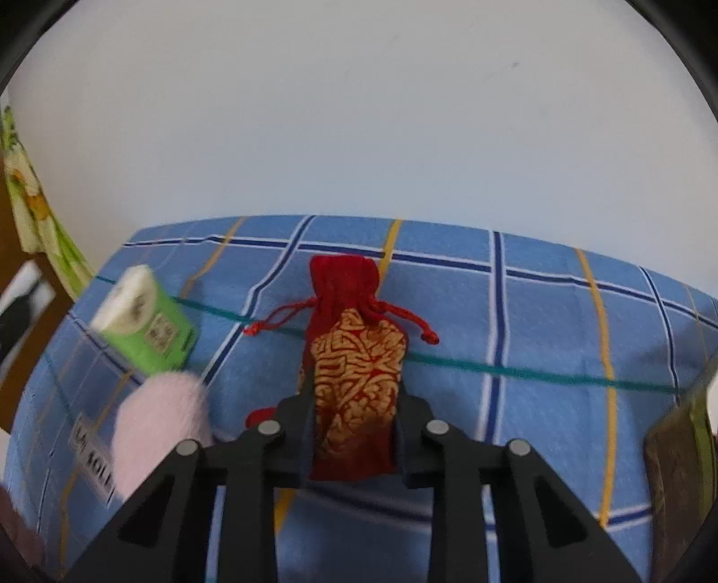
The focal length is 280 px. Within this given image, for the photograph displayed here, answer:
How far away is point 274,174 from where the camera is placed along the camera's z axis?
23.5cm

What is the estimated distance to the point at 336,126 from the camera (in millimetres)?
187

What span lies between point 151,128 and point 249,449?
0.35 m

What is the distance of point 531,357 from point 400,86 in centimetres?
20.4

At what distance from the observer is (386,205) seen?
0.23 meters

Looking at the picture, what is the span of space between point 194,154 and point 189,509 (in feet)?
1.03

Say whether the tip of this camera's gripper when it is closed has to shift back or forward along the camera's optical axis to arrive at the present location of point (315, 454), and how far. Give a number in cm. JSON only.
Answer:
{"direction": "back", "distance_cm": 3.9}

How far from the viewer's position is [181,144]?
219 millimetres

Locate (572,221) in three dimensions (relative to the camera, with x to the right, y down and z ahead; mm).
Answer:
(194, -74, 178)

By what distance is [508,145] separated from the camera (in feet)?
0.51

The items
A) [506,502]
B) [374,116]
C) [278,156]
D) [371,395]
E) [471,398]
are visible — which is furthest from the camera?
[278,156]

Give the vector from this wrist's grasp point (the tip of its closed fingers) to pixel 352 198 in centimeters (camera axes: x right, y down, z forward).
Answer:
(-0.3, -13.3, 10.7)

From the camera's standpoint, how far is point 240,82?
161mm

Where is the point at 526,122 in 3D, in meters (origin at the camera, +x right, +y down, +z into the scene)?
(0.125, -0.133, 0.136)

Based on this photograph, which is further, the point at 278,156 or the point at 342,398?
the point at 278,156

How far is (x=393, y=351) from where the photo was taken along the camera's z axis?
0.348 ft

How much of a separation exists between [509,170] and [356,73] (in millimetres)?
139

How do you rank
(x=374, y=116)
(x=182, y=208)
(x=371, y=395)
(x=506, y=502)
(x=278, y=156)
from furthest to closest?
(x=182, y=208), (x=278, y=156), (x=374, y=116), (x=371, y=395), (x=506, y=502)

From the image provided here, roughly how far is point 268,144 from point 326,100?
71mm

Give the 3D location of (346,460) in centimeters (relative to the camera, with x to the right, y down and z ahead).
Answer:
(-0.3, 5.8, 9.0)

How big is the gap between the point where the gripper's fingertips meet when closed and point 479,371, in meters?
0.07

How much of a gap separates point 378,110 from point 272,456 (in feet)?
0.72

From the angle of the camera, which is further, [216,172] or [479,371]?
[216,172]

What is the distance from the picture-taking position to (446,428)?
3.04 inches

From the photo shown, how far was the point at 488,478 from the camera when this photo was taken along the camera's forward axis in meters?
0.07

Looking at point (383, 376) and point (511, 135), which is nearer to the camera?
point (383, 376)

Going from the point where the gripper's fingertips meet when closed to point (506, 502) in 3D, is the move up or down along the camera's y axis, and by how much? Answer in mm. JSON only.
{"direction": "down", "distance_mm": 19}
